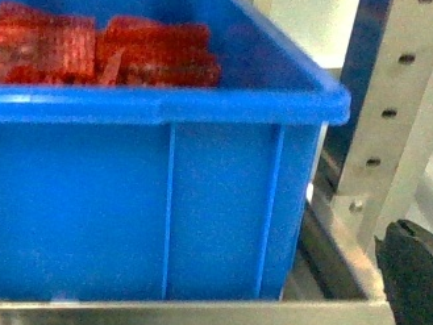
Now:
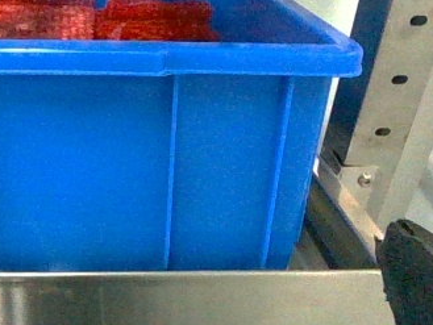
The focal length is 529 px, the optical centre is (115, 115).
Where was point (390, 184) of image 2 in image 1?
[381, 211]
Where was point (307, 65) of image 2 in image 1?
[297, 113]
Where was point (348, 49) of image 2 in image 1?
[336, 96]
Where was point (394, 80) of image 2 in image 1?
[384, 114]
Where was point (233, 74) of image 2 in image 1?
[227, 120]
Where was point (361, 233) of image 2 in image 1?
[351, 264]
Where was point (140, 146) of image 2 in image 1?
[138, 186]
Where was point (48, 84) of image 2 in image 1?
[51, 129]
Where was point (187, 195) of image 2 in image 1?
[184, 231]
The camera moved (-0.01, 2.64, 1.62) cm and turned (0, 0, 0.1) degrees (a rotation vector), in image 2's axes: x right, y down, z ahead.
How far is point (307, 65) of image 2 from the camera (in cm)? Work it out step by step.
Match in image 1: (297, 113)
Lens distortion: small
Corrected for the turn = (297, 113) rotated by (0, 0, -0.1) degrees = (297, 113)
Disparity in y = 113 - 65 = 48 px
Pixels from centre = 113 - 115 = -2 px
Depth = (focal length * move down - pixels from centre * move ahead) / disparity = (529 * 2.64 - (-2) * 1.62) / 48 = (1396.56 - (-3.24)) / 48 = 1399.8 / 48 = 29.2 cm
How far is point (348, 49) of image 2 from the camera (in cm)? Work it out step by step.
Match in image 1: (336, 96)
Lens distortion: small
Corrected for the turn = (336, 96) rotated by (0, 0, -0.1) degrees = (336, 96)
Disparity in y = 96 - 49 = 47 px
Pixels from centre = 96 - 115 = -19 px
Depth = (focal length * move down - pixels from centre * move ahead) / disparity = (529 * 2.64 - (-19) * 1.62) / 47 = (1396.56 - (-30.78)) / 47 = 1427.34 / 47 = 30.4 cm
